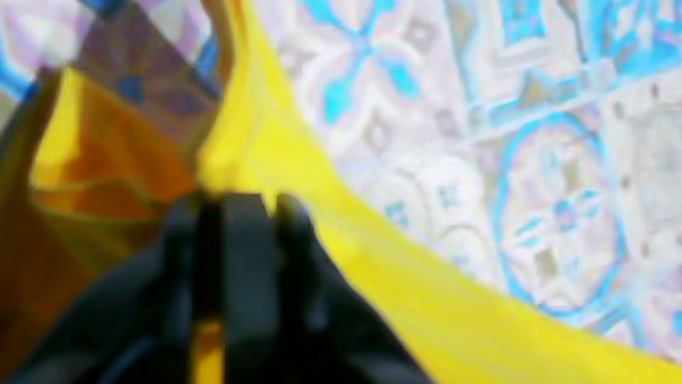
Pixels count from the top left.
How far is it from point 155,38 over to the T-shirt at 127,164?
A: 2.2 cm B: 4.8 cm
-> B
Distance from point 495,331 to point 676,200?
A: 23.9 cm B: 15.8 cm
-> B
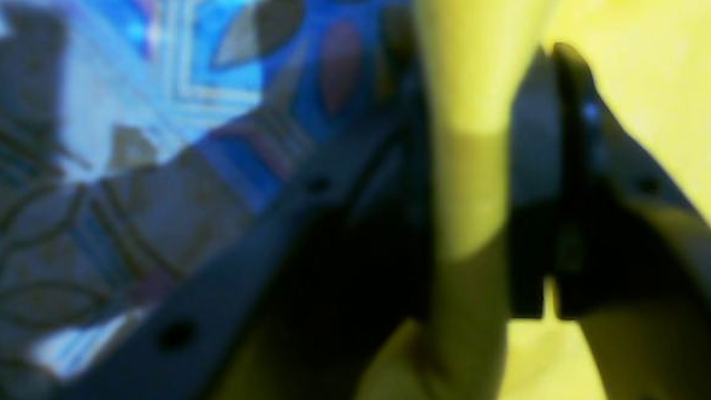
How far is it from point 207,236 over to point 289,207?
A: 3.4 cm B: 2.4 cm
-> A
Distance from point 682,24 to point 265,265?
A: 11.1 cm B: 17.6 cm
-> A
